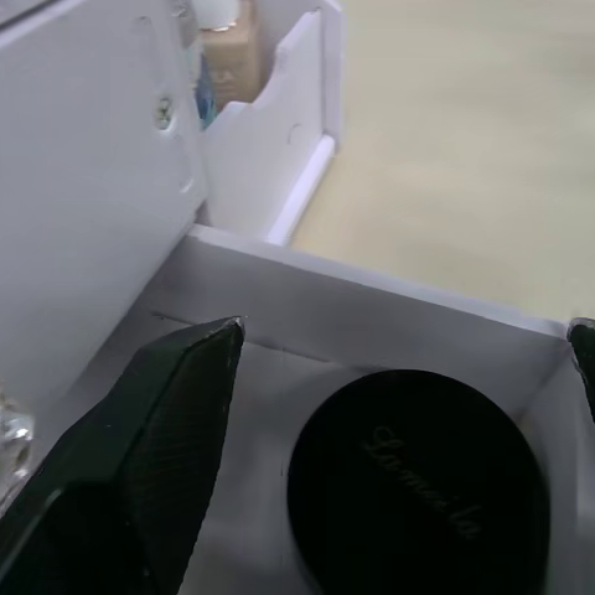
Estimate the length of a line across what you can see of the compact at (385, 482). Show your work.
Physical size ≈ 4.7 cm
Edges: (288, 482), (542, 482)
Size in the image = 542 - 288 = 254 px
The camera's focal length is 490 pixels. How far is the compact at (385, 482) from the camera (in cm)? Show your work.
Depth = focal length * physical size / size in the image = 490 * 4.7 / 254 = 9.1 cm
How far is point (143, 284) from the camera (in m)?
0.105
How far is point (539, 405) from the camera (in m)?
0.104
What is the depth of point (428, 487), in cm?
8.5
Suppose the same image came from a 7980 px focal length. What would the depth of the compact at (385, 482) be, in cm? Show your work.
Depth = focal length * physical size / size in the image = 7980 * 4.7 / 254 = 147.7 cm
